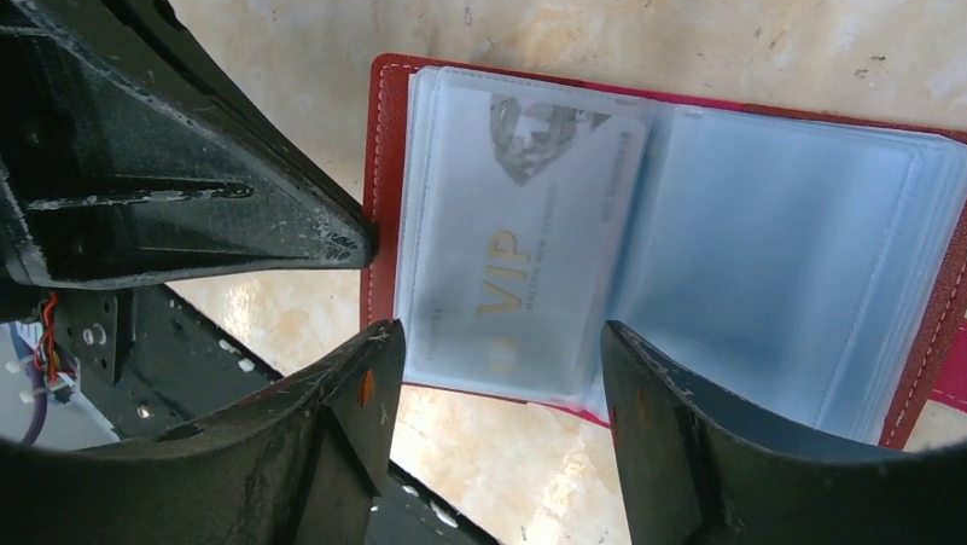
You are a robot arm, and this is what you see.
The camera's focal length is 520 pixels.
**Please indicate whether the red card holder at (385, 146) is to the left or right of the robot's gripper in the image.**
left

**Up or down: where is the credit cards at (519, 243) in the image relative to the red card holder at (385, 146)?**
down

